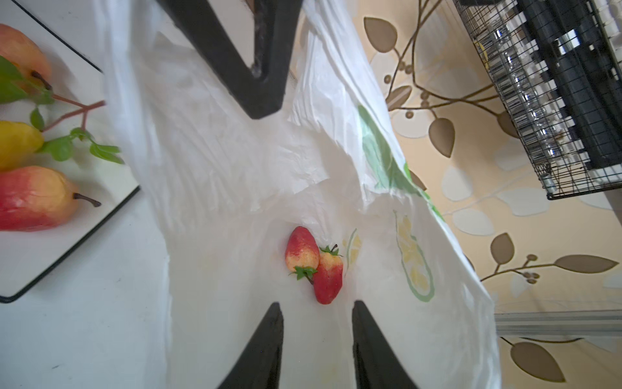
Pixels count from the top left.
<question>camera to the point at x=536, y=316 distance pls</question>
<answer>517 mm.</answer>
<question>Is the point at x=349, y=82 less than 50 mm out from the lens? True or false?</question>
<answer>False.</answer>
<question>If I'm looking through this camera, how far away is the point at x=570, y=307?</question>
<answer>480 mm.</answer>
